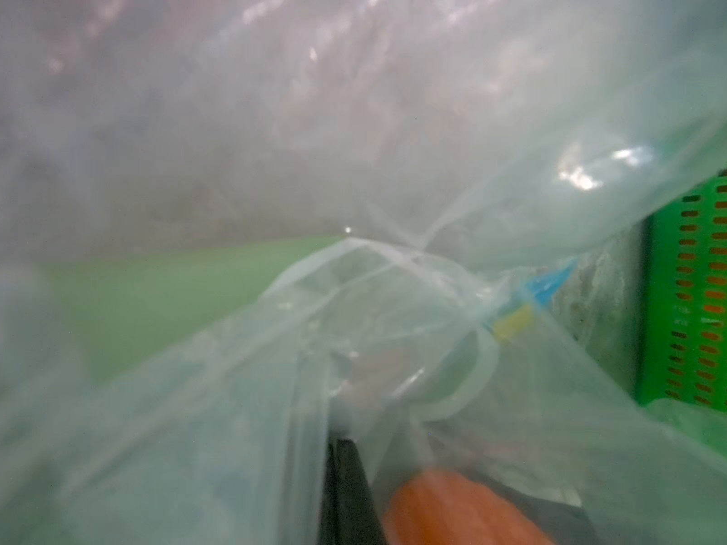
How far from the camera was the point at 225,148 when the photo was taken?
0.231 feet

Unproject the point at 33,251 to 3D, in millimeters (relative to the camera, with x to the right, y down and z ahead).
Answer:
(-71, -4, 59)

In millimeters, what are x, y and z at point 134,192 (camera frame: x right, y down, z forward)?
(-51, -17, 64)

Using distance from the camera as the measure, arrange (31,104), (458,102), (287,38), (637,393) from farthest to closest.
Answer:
1. (637,393)
2. (458,102)
3. (287,38)
4. (31,104)

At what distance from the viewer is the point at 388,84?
0.089 m

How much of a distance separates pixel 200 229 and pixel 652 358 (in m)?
0.263

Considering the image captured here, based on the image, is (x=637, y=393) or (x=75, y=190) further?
(x=637, y=393)

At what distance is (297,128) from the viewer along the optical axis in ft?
0.255

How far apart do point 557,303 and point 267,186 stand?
0.145 meters

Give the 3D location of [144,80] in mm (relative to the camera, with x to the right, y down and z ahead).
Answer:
(-45, -37, 58)

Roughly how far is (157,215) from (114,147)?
0.59 inches

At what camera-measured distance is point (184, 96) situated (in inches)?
2.46

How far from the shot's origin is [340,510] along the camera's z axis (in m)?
0.066

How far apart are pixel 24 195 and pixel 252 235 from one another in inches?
1.76

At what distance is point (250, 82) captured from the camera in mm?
69

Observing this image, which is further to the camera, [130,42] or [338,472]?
[338,472]

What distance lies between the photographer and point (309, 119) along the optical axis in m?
0.079

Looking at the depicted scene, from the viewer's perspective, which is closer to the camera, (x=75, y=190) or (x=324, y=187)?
(x=75, y=190)

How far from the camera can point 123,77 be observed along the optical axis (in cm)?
5.7

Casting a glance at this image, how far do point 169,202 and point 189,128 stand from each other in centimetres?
1.6

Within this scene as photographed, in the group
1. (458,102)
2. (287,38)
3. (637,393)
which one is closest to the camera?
(287,38)

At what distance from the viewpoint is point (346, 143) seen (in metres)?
0.085

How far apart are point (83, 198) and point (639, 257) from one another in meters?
0.259
